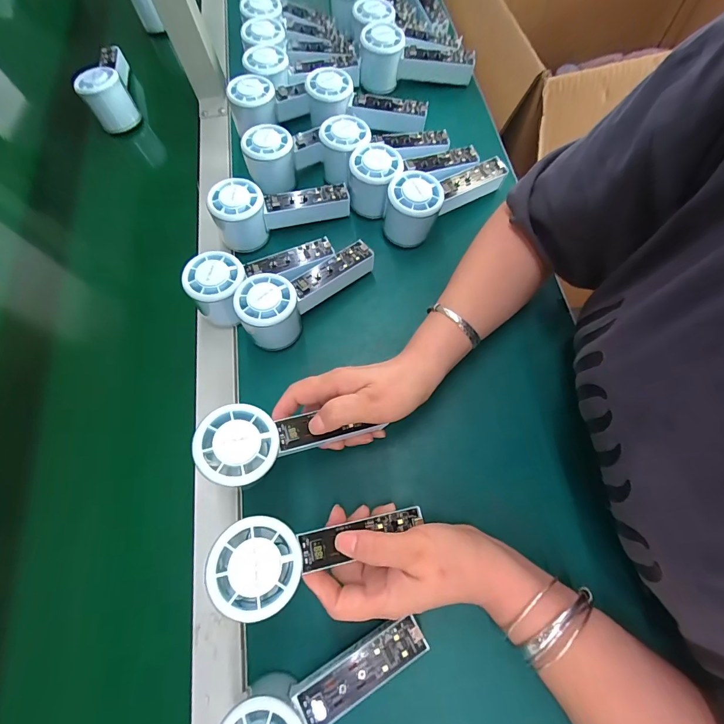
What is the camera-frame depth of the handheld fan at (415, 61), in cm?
50.8
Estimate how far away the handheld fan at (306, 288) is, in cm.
38.7
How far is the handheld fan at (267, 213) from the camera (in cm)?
42.6
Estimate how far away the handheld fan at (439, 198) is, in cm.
42.6
